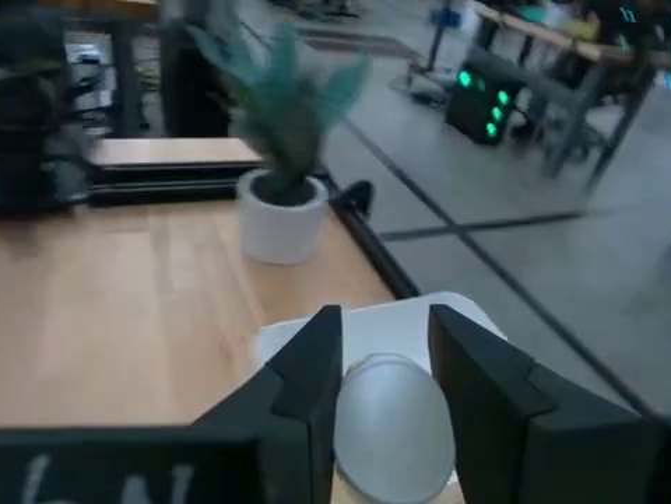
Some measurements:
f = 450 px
> Let me know the depth of the small pale bottle seen at <390, 429>.
Options: 0.3 m | 0.2 m | 0.1 m
0.1 m
> The point at <562, 315> is how far from the camera?
Options: 1.9 m | 3.7 m
1.9 m
> The point at <501, 258> closer than the point at <210, 212>?
Options: Yes | No
No
> From where the camera stands, is the point at <460, 238> or the point at <436, 161> closer?
Options: the point at <460, 238> | the point at <436, 161>
the point at <460, 238>
> Estimate the distance between the camera and the point at <73, 168>.
Options: 0.9 m | 0.5 m | 0.3 m
0.5 m
